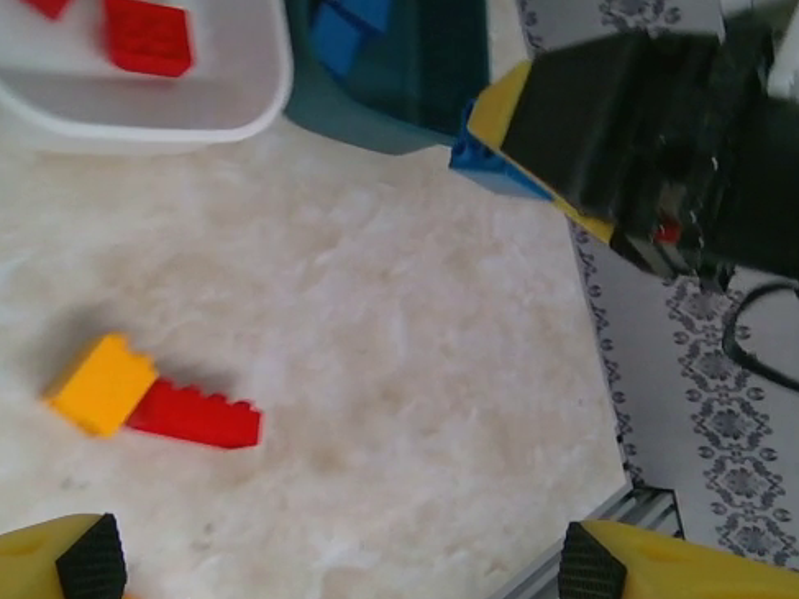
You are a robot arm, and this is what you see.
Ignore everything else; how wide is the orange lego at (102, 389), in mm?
Maybe 42 millimeters.

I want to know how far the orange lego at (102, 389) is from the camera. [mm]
About 296 millimeters from the camera.

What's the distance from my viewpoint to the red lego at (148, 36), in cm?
Depth: 33.8 centimeters.

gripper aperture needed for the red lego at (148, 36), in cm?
Somewhere near 4.6 centimeters.

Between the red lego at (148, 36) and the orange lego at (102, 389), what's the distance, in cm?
Somewhere around 18.6 centimeters.

